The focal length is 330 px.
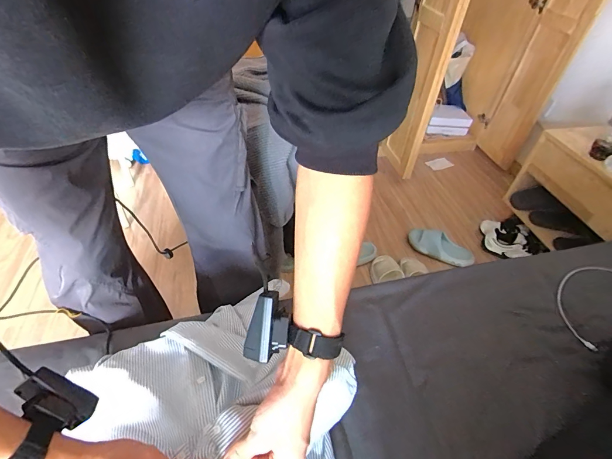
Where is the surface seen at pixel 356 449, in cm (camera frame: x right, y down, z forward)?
(7.7, 33.2, 50.2)

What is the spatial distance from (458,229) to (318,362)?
51.94 inches

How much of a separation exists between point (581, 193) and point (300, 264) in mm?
1141

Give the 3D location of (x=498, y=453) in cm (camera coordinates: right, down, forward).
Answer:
(28.2, 32.7, 48.6)

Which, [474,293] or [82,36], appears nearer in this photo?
[82,36]

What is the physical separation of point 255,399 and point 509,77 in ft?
6.615

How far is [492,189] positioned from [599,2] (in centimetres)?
82.3

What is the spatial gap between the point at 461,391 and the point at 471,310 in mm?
208

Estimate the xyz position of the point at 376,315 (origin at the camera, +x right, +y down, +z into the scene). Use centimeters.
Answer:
(14.4, 17.5, 67.7)

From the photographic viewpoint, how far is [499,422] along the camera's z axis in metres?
0.513

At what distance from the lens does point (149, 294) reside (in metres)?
0.782

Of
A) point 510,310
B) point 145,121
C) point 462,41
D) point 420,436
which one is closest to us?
point 145,121

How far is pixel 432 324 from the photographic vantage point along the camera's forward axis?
667mm

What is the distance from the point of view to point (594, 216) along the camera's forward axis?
3.362ft

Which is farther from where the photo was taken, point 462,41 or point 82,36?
point 462,41

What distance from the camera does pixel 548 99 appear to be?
5.066 ft

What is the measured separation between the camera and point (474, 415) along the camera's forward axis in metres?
0.527

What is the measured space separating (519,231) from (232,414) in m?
1.339

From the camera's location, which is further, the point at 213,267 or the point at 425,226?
the point at 425,226

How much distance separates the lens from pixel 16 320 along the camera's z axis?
1.078 meters

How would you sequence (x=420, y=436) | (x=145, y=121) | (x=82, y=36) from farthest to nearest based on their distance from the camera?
(x=420, y=436), (x=145, y=121), (x=82, y=36)

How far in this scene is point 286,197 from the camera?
3.017ft

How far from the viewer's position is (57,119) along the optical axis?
23.0 cm
